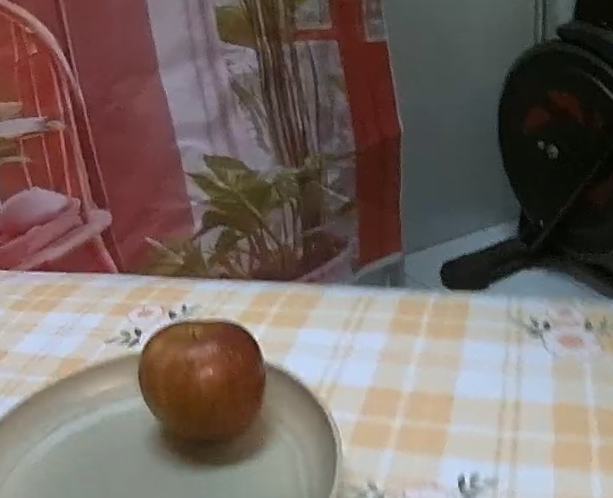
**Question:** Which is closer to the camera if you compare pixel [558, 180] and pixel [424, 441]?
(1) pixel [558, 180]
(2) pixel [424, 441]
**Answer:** (2)

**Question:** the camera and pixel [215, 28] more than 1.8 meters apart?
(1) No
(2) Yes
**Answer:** (1)

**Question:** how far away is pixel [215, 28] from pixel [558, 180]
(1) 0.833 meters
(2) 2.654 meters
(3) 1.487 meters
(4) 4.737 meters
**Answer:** (1)

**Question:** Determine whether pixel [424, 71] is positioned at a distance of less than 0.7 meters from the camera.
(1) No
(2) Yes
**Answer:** (1)

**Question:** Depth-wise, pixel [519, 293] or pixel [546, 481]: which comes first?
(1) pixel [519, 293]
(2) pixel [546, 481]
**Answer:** (2)

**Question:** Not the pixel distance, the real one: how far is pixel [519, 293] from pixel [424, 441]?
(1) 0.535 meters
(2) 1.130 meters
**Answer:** (2)

